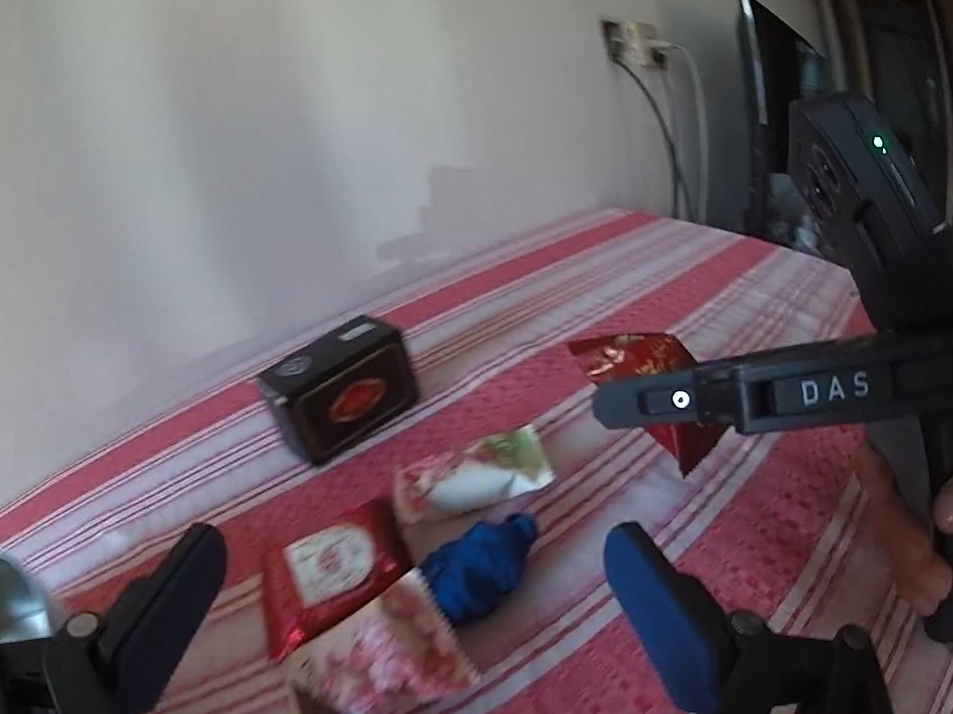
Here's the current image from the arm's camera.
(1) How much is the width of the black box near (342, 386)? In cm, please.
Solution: 9.4 cm
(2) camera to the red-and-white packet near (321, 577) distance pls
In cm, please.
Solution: 17.7 cm
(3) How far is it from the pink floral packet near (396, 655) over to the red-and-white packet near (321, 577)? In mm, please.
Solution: 50 mm
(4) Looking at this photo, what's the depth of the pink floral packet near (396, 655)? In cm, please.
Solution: 14.2 cm
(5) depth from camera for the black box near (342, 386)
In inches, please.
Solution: 10.8 in
